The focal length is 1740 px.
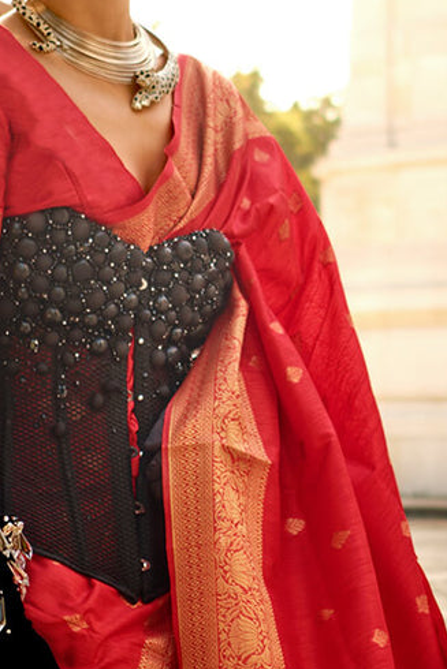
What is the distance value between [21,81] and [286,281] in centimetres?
48

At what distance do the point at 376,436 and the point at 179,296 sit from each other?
0.36 m

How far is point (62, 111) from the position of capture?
228cm

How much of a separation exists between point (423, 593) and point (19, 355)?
643 millimetres

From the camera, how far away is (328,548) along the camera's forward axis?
2.29 m

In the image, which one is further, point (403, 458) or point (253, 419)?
point (403, 458)

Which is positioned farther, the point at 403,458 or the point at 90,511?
the point at 403,458

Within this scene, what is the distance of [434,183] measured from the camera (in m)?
15.5

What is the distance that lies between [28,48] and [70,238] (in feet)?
0.93

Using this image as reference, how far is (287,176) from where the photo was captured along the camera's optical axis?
2.51m

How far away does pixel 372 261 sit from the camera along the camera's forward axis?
624 inches

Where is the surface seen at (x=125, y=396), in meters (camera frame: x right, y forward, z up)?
(-0.13, 2.28, -0.08)

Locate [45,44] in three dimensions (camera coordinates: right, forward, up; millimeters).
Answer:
(-238, 2356, 388)

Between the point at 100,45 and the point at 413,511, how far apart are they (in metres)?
12.1

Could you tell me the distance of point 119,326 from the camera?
7.46ft

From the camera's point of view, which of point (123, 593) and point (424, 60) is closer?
point (123, 593)

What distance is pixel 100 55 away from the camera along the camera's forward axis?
2.40m

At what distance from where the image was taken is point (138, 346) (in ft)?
7.56

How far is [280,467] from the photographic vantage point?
236 centimetres

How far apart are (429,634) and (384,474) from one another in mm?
230

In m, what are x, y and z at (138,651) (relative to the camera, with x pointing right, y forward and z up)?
(-0.11, 2.15, -0.40)
